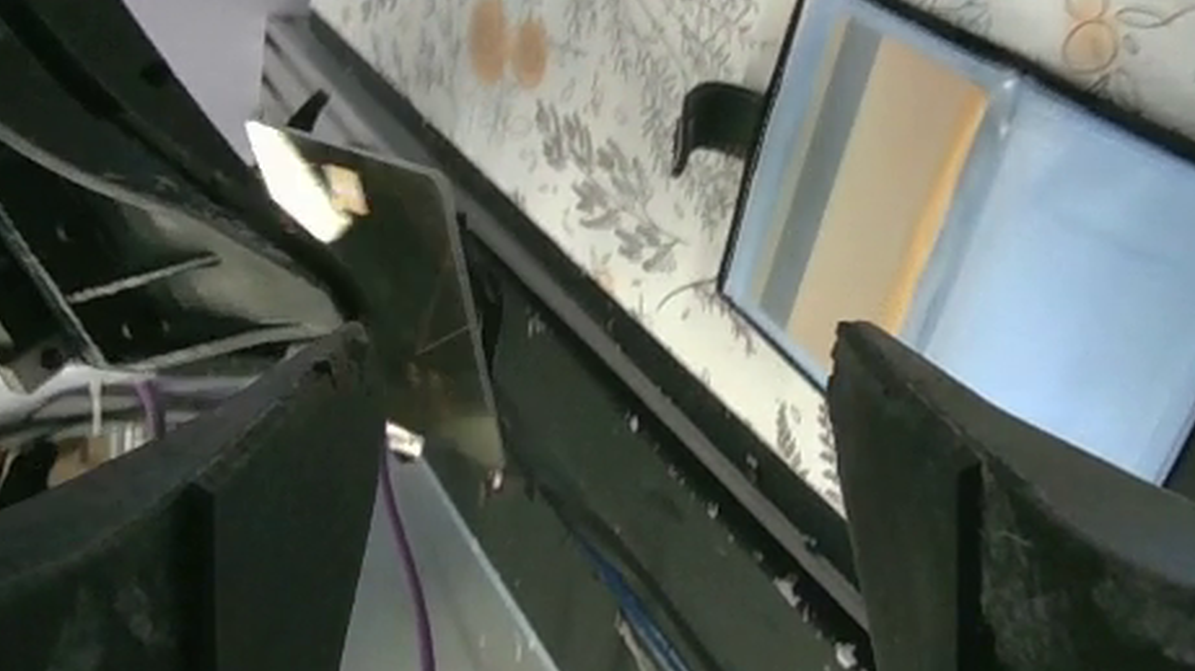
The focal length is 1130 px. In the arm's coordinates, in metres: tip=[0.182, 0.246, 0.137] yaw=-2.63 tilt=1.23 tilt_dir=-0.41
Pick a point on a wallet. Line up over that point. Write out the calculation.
Wallet: pixel (1123, 281)
Spot straight below the gripper: (1169, 286)
Offset right in the picture ≈ -0.010 m
Offset up in the picture ≈ 0.000 m
Picture right, in the arm's axes = (cos(yaw), sin(yaw)) = (cos(-2.63), sin(-2.63)) = (-0.872, -0.490)
Picture up, in the arm's axes = (-sin(yaw), cos(yaw)) = (0.490, -0.872)
Move = offset right × picture right + offset up × picture up = -0.010 × (-0.872, -0.490) + 0.000 × (0.490, -0.872) = (0.009, 0.005) m
Goal = tip + move = (0.182, 0.246) + (0.009, 0.005) = (0.191, 0.251) m
Length of the move = √(0.009² + 0.005²) = 0.010 m
Already lined up (within 0.02 m)? 0.010 < 0.02, so yes
